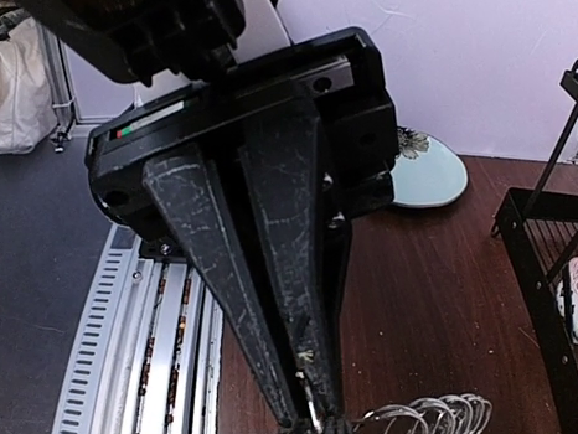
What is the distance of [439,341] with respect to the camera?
16.37 inches

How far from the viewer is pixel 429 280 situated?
0.47 metres

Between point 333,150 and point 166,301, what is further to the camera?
point 166,301

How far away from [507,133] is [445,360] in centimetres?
51.0

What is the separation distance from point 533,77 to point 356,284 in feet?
1.69

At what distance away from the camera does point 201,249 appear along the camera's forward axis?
0.10 meters

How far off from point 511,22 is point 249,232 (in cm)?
67.7

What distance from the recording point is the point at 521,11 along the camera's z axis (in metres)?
0.56

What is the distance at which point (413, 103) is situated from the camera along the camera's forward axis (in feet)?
2.24

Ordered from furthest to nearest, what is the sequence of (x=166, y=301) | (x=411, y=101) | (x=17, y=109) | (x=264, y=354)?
(x=411, y=101), (x=17, y=109), (x=166, y=301), (x=264, y=354)

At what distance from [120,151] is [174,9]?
0.192 ft

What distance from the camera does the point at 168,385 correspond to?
0.37 metres

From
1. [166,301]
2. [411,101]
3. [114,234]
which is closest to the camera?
[166,301]

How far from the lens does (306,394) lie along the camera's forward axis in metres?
0.09

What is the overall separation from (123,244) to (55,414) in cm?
22.1

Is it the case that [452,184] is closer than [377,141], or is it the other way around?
[377,141]

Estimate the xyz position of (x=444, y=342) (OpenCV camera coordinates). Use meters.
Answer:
(0.164, 0.135, 0.415)

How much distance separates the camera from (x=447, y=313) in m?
0.44

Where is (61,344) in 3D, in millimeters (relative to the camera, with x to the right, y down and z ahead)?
(-240, 133, 386)

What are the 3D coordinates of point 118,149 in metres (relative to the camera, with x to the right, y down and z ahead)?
(-0.052, -0.020, 0.120)

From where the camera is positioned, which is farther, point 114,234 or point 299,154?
point 114,234

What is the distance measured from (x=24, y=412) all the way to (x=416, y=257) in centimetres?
47.3

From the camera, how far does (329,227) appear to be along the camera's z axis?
13.7 centimetres
